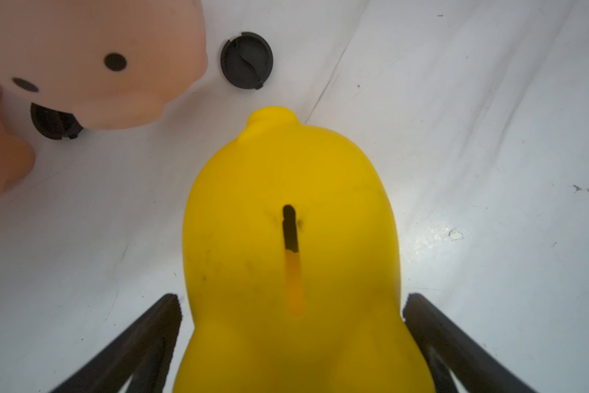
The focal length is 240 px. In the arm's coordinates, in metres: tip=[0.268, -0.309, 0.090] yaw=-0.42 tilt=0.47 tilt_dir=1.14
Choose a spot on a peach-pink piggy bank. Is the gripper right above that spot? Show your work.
Peach-pink piggy bank: pixel (86, 34)
Going straight down, the gripper lands at: (292, 246)
Gap right in the picture ~ -0.074 m
Gap up in the picture ~ 0.097 m
Picture right, in the arm's axes = (cos(yaw), sin(yaw)) = (cos(-0.42), sin(-0.42)) = (0.913, -0.408)
Picture up, in the arm's axes = (-sin(yaw), cos(yaw)) = (0.408, 0.913)
Move = gap right * picture right + gap up * picture up = -0.074 * (0.913, -0.408) + 0.097 * (0.408, 0.913) = (-0.028, 0.119) m
Target = tip + move = (0.268, -0.309) + (-0.028, 0.119) = (0.240, -0.190) m
Length of the move = sqrt((-0.028)**2 + 0.119**2) = 0.122 m
Lined up (within 0.02 m)? 0.122 >= 0.02, so no
